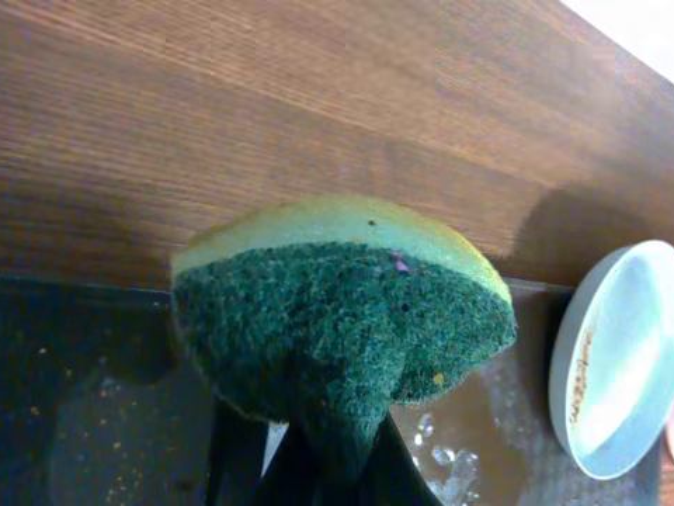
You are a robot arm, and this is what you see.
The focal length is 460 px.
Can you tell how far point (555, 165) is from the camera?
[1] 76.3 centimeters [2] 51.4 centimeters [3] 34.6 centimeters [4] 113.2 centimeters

3

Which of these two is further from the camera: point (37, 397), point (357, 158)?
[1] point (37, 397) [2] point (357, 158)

2

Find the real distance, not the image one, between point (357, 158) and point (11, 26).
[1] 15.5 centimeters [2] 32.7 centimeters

1

